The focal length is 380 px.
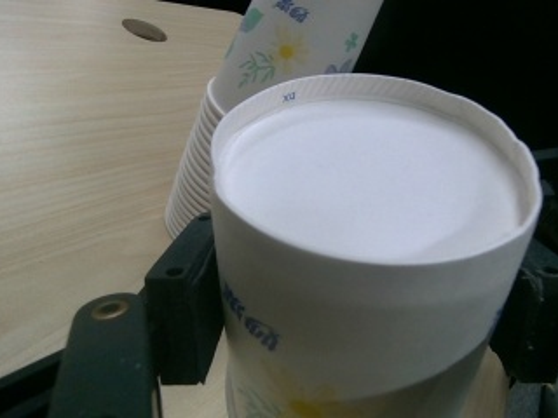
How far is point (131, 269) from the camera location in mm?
228

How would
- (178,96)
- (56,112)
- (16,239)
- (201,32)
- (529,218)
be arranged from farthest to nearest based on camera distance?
(201,32), (178,96), (56,112), (16,239), (529,218)

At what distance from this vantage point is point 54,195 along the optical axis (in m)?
0.24

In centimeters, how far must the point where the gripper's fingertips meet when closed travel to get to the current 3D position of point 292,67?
9.6

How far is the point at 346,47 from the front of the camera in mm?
173

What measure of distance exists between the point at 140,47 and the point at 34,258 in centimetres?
29.1

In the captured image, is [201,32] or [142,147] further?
[201,32]

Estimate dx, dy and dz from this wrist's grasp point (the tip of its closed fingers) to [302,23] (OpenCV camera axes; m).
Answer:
(-0.008, -0.089, 0.053)

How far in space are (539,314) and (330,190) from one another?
45 millimetres

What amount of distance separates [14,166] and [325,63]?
0.20m

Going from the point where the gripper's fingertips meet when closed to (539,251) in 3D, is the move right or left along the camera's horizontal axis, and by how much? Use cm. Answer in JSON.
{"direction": "right", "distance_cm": 3.3}

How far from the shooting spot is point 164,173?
297mm

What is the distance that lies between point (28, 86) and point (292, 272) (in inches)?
12.89

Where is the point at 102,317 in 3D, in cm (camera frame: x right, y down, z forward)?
(-3.0, 1.9, 6.7)

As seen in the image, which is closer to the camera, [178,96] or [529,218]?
[529,218]

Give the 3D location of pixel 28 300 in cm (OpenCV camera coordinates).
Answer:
(-12.1, 4.5, 19.3)

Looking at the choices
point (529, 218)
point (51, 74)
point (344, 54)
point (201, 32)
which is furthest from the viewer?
point (201, 32)

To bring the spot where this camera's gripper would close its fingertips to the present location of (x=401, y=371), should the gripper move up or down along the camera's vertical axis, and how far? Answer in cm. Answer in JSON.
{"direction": "down", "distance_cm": 2.0}

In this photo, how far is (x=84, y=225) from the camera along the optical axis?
0.772 feet

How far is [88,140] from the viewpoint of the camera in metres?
0.29

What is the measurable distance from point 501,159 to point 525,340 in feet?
0.12

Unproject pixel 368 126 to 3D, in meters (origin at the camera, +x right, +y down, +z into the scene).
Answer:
(0.020, -0.018, 0.081)

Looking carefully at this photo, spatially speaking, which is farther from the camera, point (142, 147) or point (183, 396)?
point (142, 147)

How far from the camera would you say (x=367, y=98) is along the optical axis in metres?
0.09

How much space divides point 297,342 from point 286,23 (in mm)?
148

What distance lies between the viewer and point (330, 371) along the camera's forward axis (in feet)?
0.21

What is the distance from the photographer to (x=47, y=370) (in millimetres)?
65
